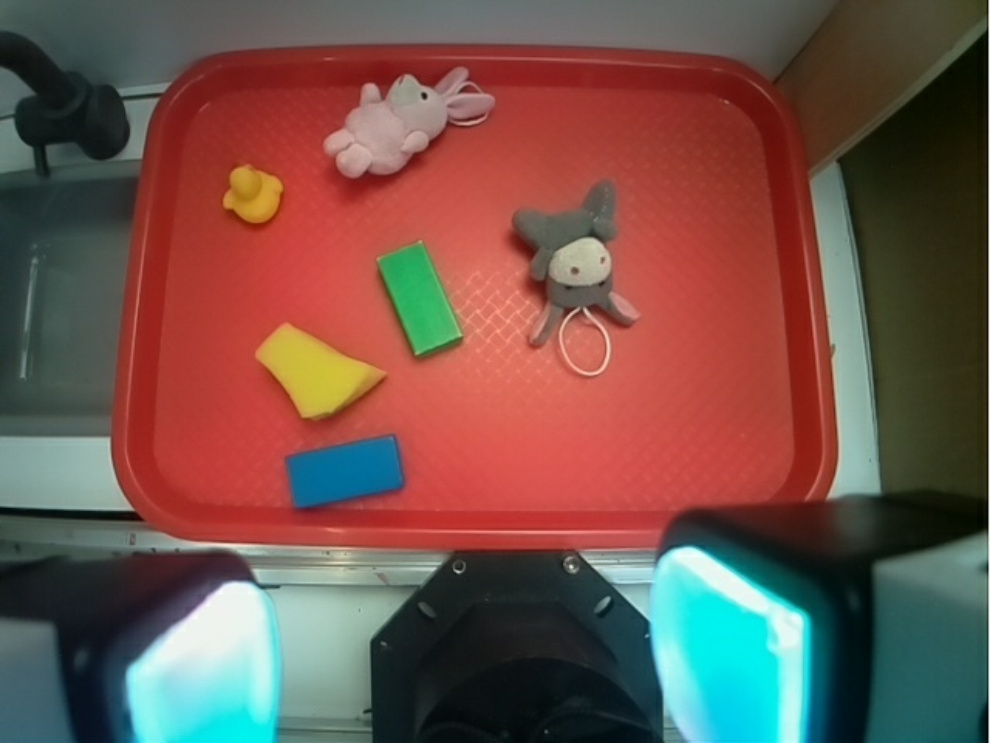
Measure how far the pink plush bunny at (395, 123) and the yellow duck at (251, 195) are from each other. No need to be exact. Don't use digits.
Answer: nine centimetres
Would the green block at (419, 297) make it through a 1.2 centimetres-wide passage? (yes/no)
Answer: no
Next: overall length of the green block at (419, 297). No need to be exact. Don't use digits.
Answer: six centimetres
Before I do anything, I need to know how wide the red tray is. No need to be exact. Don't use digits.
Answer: forty centimetres
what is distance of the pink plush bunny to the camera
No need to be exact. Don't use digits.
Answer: twenty-eight centimetres
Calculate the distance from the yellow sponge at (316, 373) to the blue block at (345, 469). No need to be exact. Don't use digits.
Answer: five centimetres
